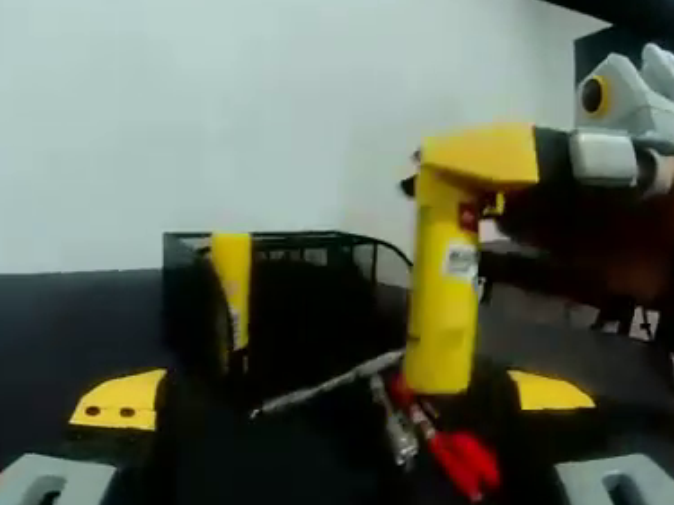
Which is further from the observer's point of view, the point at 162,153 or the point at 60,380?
the point at 162,153

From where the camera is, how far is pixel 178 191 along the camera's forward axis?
0.58 meters

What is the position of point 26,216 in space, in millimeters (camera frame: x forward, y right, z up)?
(403, -437, 36)

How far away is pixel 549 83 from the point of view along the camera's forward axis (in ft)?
5.11

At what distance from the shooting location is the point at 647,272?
0.16 m

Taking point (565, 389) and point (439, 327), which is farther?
point (439, 327)

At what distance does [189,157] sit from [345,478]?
544 mm

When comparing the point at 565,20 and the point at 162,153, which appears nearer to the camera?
the point at 162,153

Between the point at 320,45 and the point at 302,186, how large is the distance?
0.30 metres

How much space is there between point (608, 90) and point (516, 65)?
4.754ft

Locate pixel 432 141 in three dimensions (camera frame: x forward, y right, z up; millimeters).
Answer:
(144, 38, 44)

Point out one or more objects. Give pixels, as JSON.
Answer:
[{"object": "holder", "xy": [284, 290]}]

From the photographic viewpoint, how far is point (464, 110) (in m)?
1.09

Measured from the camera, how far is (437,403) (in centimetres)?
26.0

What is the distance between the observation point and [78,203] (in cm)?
46.1

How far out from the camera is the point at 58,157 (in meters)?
0.42

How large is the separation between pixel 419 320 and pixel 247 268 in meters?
0.16

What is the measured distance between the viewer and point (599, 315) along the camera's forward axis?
0.95 m
